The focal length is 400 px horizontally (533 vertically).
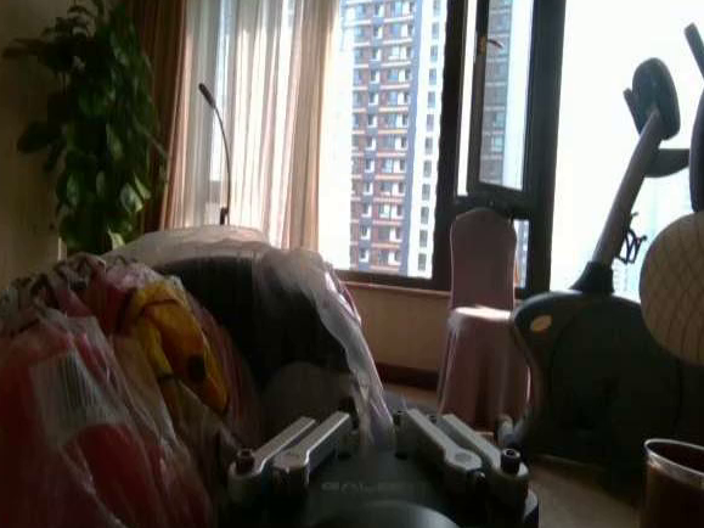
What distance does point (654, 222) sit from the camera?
7.558 ft

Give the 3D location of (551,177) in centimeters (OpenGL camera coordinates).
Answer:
(123.9, 40.5, -249.4)

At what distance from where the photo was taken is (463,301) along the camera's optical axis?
2337 mm

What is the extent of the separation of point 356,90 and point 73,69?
1747 millimetres

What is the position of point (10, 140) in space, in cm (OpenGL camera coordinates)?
(-197.3, 53.4, -223.5)

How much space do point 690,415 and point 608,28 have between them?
6.108 ft

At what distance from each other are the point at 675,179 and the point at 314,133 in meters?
2.15

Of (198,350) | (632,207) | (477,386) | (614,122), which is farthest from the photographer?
(614,122)

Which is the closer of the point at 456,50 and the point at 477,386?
the point at 477,386

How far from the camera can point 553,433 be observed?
5.113 feet

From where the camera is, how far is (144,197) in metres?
2.36

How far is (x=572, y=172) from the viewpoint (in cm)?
250.1

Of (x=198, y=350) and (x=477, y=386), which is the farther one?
(x=477, y=386)

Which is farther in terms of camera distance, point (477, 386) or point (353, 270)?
point (353, 270)

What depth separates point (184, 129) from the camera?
2.95 metres

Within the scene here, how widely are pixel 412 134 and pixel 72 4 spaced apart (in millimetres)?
2310

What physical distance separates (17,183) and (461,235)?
8.685ft

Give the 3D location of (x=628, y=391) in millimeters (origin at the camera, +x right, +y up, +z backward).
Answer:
(1042, -361, -1501)

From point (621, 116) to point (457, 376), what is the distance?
162.7cm

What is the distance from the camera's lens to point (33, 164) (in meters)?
2.35

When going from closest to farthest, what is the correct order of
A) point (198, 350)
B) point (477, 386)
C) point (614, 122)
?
1. point (198, 350)
2. point (477, 386)
3. point (614, 122)

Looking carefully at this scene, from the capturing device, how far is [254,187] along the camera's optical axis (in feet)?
9.19

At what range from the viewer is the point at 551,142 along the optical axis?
98.39 inches
